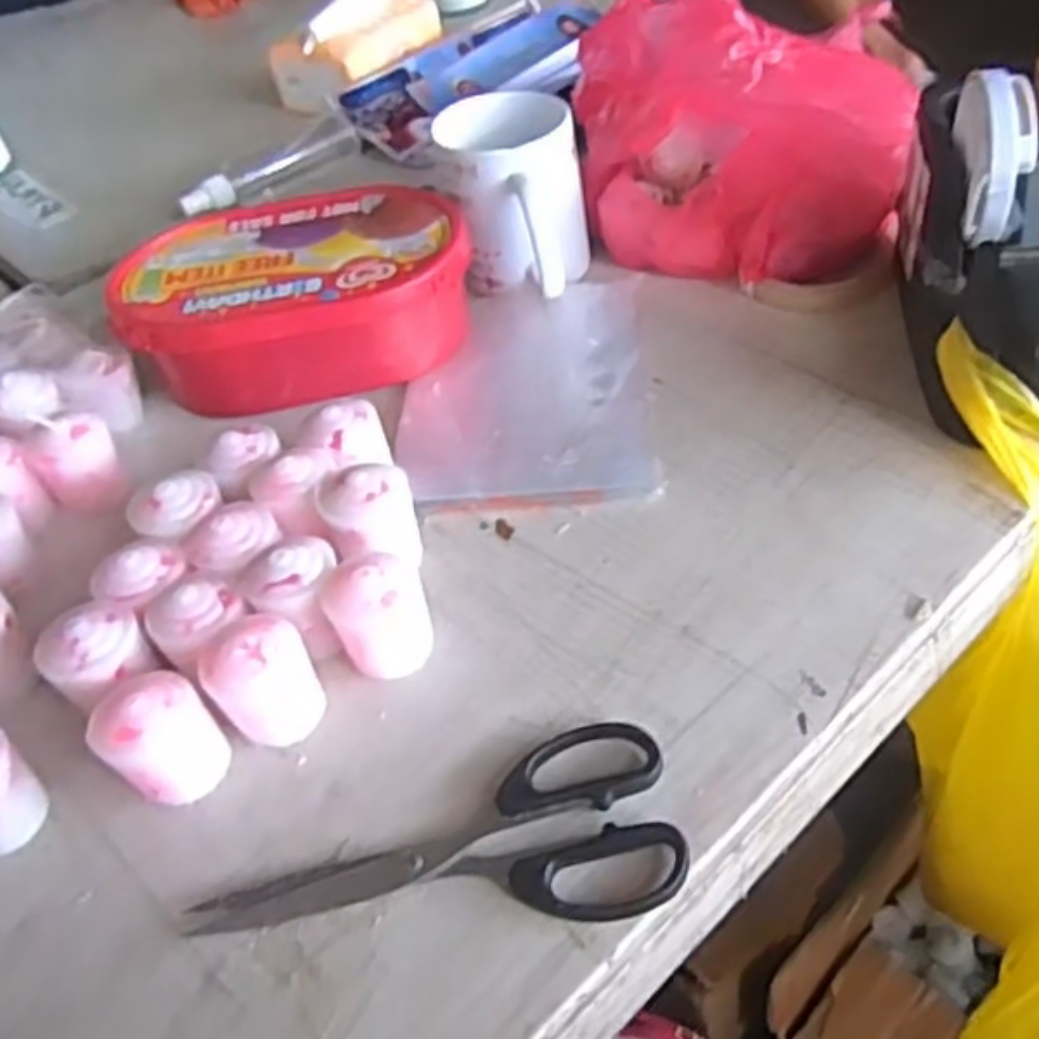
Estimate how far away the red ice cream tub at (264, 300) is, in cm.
58.8
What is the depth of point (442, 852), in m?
0.367
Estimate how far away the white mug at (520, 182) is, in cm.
60.0
